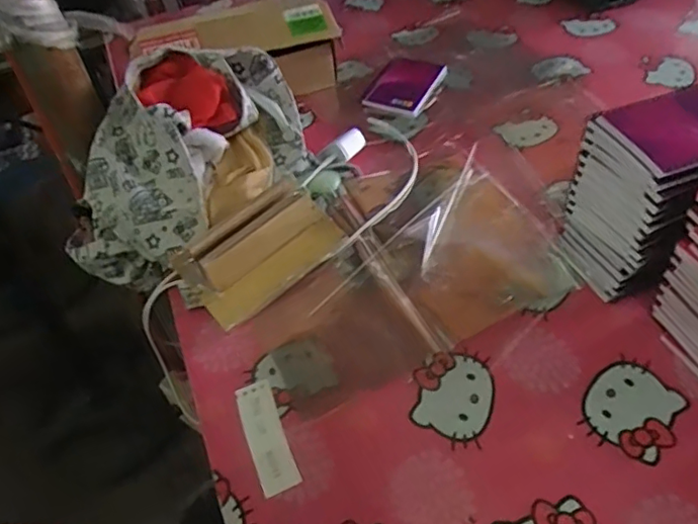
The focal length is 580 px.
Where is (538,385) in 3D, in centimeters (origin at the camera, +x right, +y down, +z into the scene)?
(16.5, 10.8, 50.5)

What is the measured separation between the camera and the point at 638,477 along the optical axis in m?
0.45

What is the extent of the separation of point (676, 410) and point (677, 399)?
11 mm

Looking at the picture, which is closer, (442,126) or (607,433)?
(607,433)

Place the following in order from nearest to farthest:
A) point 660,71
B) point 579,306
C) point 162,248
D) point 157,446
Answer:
point 579,306, point 162,248, point 660,71, point 157,446

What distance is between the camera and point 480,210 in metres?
0.63

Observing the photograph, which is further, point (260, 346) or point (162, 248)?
point (162, 248)

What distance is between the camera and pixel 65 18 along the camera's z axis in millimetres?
623

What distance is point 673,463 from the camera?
45.0cm

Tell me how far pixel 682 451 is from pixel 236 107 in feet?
1.82

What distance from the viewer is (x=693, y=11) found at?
914mm

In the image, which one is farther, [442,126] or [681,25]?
[681,25]

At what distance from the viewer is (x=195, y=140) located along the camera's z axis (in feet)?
2.17

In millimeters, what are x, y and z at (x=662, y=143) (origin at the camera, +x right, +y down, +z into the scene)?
(242, -92, 449)

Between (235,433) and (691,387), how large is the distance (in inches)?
15.46

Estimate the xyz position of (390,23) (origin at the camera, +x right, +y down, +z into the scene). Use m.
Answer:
(0.076, -0.429, 1.044)

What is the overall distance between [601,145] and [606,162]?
0.63 inches

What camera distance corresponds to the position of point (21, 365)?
4.195 feet

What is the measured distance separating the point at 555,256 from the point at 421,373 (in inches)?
7.63

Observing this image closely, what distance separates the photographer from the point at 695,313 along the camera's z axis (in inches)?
18.95

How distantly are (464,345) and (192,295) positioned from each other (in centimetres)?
27.9

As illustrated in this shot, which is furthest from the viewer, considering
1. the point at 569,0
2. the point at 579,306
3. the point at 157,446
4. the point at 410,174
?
the point at 157,446

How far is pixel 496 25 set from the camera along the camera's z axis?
96.2 cm
